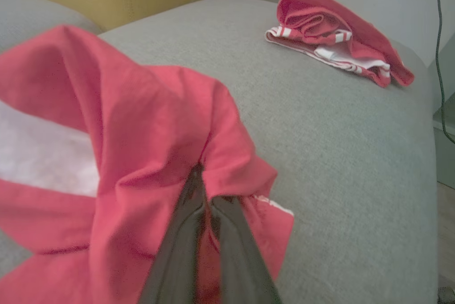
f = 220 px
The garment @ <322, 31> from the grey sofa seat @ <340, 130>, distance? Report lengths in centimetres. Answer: 15.6 centimetres
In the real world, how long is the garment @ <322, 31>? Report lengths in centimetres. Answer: 17.3 centimetres
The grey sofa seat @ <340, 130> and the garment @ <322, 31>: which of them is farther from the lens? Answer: the garment
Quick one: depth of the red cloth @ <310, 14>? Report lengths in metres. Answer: 0.277 metres
